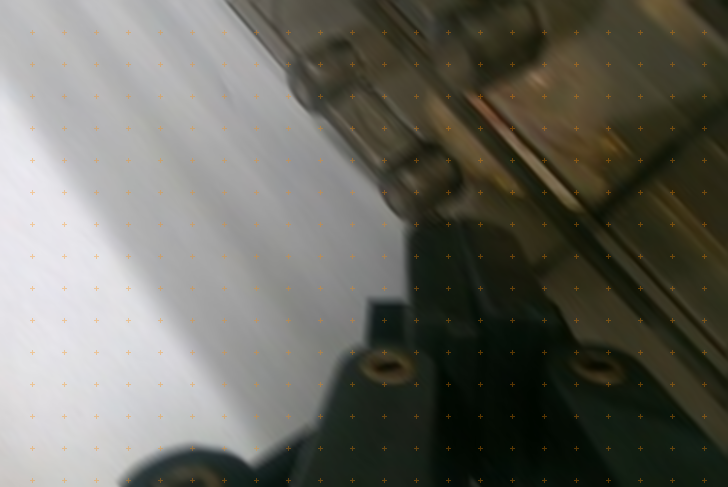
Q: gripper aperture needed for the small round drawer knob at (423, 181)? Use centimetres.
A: 1.2
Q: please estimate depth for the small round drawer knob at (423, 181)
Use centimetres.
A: 8.8
